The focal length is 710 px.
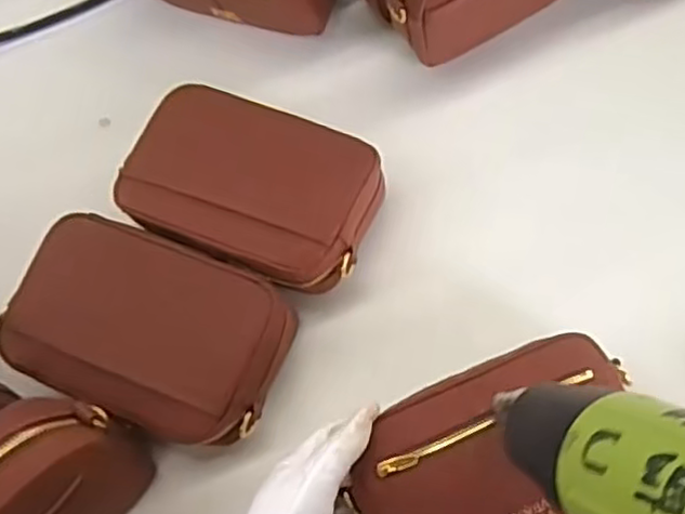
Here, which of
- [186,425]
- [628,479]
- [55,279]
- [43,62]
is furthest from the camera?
[43,62]

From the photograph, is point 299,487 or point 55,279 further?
point 55,279

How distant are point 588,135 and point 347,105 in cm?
21.8

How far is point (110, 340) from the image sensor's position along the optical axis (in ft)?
1.780

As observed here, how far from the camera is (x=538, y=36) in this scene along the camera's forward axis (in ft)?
2.053

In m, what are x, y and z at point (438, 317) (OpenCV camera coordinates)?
(0.081, 0.050, 0.577)

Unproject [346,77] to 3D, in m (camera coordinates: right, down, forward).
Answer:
(0.008, -0.165, 0.662)

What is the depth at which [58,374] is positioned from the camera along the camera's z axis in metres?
0.548

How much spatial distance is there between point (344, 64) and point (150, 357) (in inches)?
12.30

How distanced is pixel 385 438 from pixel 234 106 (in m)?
0.291

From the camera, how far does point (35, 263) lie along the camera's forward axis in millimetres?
583

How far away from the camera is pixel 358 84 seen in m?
0.656

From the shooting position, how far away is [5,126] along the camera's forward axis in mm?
700

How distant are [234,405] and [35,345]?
14.9 centimetres

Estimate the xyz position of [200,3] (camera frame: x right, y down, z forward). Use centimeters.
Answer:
(-12.1, -22.7, 67.5)

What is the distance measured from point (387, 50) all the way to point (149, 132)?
0.722ft

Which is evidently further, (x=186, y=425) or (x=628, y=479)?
(x=186, y=425)

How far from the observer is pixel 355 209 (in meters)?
0.545

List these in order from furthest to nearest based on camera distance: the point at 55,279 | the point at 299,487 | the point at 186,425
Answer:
the point at 55,279
the point at 186,425
the point at 299,487

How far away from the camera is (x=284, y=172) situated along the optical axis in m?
0.563

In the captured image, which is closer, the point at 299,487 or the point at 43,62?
the point at 299,487

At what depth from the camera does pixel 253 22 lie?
0.684m

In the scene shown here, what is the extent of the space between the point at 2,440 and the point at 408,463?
0.240m
